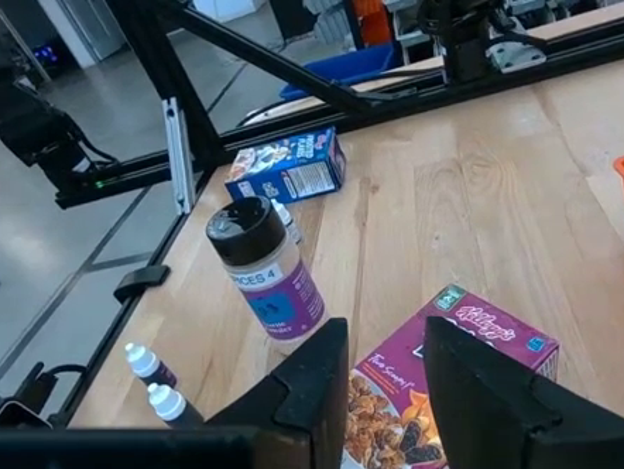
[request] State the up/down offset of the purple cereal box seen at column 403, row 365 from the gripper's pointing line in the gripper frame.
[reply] 8.2cm down
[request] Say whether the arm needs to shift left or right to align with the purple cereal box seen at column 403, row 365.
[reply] right
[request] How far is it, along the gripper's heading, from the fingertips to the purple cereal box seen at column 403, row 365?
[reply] 10.9cm
